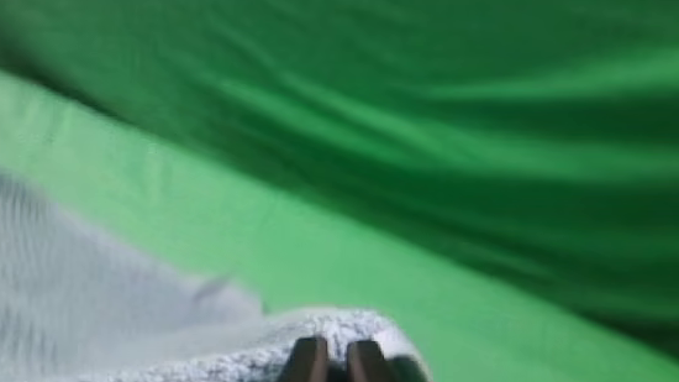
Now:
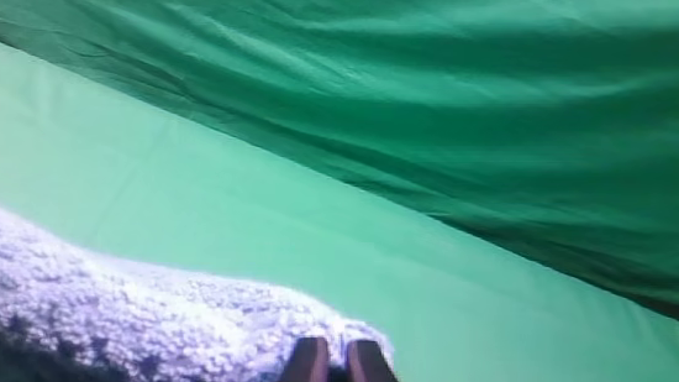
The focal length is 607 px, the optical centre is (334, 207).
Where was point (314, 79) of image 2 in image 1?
[435, 153]
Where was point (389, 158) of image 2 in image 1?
[520, 241]
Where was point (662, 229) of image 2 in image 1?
out of view
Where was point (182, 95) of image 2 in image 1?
[289, 170]
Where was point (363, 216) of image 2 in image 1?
[491, 309]
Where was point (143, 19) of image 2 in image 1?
[254, 93]
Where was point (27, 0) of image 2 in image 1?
[142, 77]
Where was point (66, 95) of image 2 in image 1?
[174, 171]
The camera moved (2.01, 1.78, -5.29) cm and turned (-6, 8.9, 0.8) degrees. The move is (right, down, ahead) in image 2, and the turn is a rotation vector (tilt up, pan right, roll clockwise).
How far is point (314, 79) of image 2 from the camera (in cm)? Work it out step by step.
Same point in image 1: (435, 153)
Lens distortion: small
Without the rotation = (435, 153) rotated by (6, -8.9, -0.8) degrees = (339, 88)
Disparity in x = 339 - 314 = 25 px
Pixels from centre = 339 - 334 = 5 px
Depth = (focal length × move right - pixels from centre × move ahead) / disparity = (607 × 2.01 - 5 × (-5.29)) / 25 = (1220.07 - (-26.45)) / 25 = 1246.52 / 25 = 49.9 cm
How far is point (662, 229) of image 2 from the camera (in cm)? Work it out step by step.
Same point in image 1: out of view, so can't triangulate
Depth ≈ 48.0 cm
